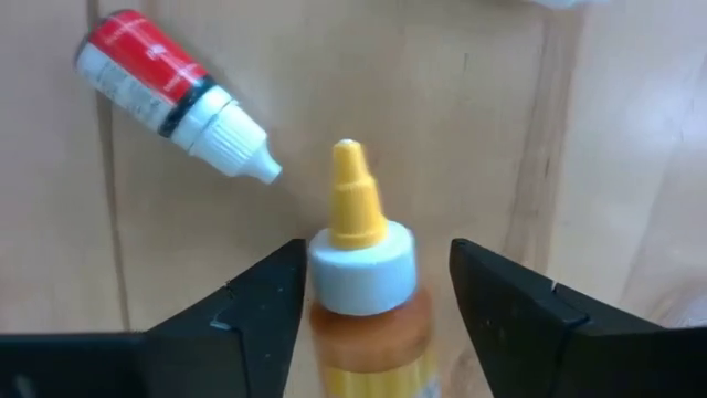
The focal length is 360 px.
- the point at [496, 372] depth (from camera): 82 mm
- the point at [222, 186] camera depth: 103 mm
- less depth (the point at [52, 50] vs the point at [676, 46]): the point at [52, 50]
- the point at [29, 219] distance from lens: 98 mm
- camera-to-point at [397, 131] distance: 105 mm
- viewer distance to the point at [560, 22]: 103 mm
